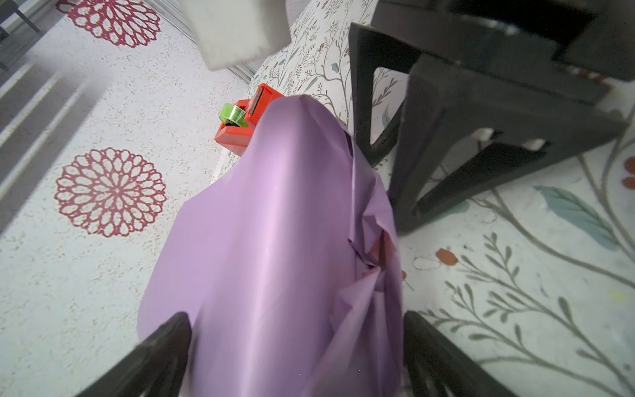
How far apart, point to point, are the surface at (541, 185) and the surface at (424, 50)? roughly 73 millimeters
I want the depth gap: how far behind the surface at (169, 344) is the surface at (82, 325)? roughly 284 millimeters
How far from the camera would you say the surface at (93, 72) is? roughly 461 millimeters
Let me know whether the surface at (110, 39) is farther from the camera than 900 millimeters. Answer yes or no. no
